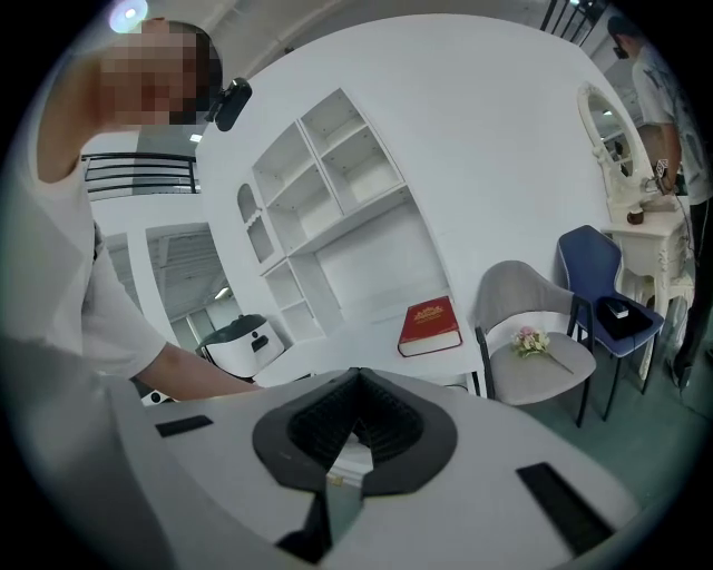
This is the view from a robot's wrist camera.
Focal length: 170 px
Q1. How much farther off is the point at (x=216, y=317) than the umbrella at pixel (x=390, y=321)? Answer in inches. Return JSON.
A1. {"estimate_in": null}

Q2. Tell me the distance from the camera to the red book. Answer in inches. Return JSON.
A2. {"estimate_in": 18.6}

